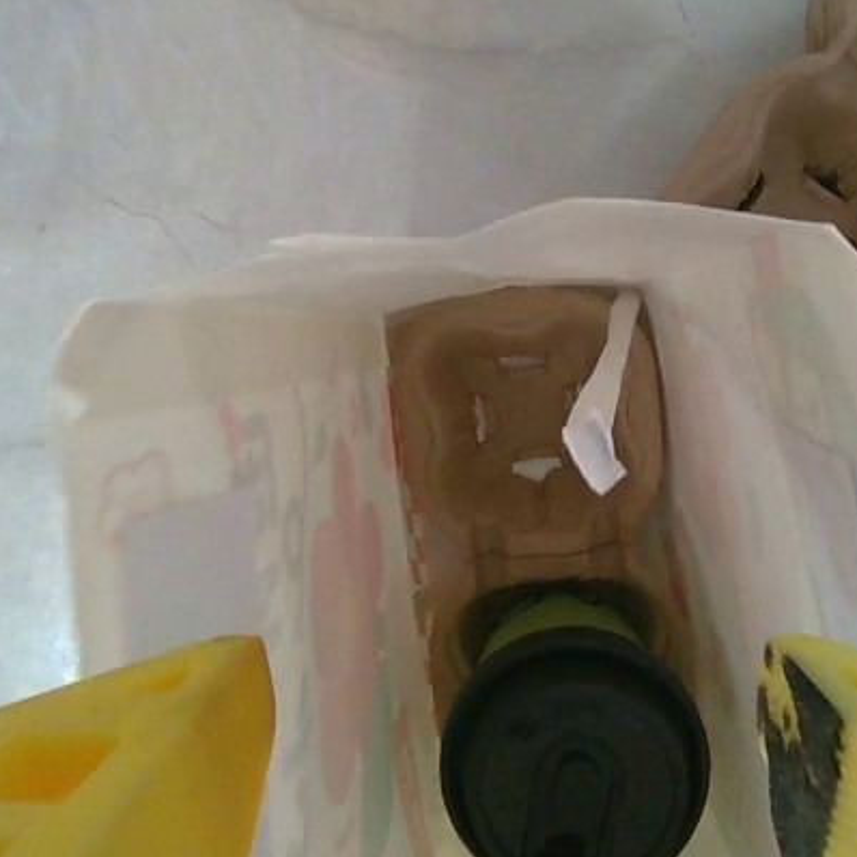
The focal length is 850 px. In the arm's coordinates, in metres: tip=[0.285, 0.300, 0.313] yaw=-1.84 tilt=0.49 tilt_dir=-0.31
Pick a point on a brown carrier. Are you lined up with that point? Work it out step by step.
Brown carrier: pixel (511, 412)
Going straight down, the gripper lands at: (494, 460)
Offset right in the picture ~ 0.007 m
Offset up in the picture ~ 0.022 m
Picture right, in the arm's axes = (cos(yaw), sin(yaw)) = (cos(-1.84), sin(-1.84)) = (-0.266, -0.964)
Picture up, in the arm's axes = (-sin(yaw), cos(yaw)) = (0.964, -0.266)
Move = offset right * picture right + offset up * picture up = 0.007 * (-0.266, -0.964) + 0.022 * (0.964, -0.266) = (0.019, -0.013) m
New position = tip + move = (0.285, 0.300) + (0.019, -0.013) = (0.304, 0.287) m
Distance to move = sqrt(0.019**2 + (-0.013)**2) = 0.023 m
Lined up (within 0.02 m)? 0.023 >= 0.02, so no
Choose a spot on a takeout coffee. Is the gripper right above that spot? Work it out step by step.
Takeout coffee: pixel (575, 763)
Going straight down, the gripper lands at: (494, 460)
Offset right in the picture ~ 0.024 m
Offset up in the picture ~ -0.086 m
Picture right, in the arm's axes = (cos(yaw), sin(yaw)) = (cos(-1.84), sin(-1.84)) = (-0.266, -0.964)
Picture up, in the arm's axes = (-sin(yaw), cos(yaw)) = (0.964, -0.266)
Move = offset right * picture right + offset up * picture up = 0.024 * (-0.266, -0.964) + (-0.086) * (0.964, -0.266) = (-0.089, 0.000) m
New position = tip + move = (0.285, 0.300) + (-0.089, 0.000) = (0.196, 0.300) m
Distance to move = sqrt((-0.089)**2 + 0.000**2) = 0.089 m
Lined up (within 0.02 m)? 0.089 >= 0.02, so no
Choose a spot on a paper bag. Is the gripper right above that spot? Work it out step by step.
Paper bag: pixel (166, 466)
Going straight down, the gripper lands at: (494, 460)
Offset right in the picture ~ -0.059 m
Offset up in the picture ~ 0.019 m
Picture right, in the arm's axes = (cos(yaw), sin(yaw)) = (cos(-1.84), sin(-1.84)) = (-0.266, -0.964)
Picture up, in the arm's axes = (-sin(yaw), cos(yaw)) = (0.964, -0.266)
Move = offset right * picture right + offset up * picture up = -0.059 * (-0.266, -0.964) + 0.019 * (0.964, -0.266) = (0.034, 0.052) m
New position = tip + move = (0.285, 0.300) + (0.034, 0.052) = (0.319, 0.352) m
Distance to move = sqrt(0.034**2 + 0.052**2) = 0.062 m
Lined up (within 0.02 m)? 0.062 >= 0.02, so no
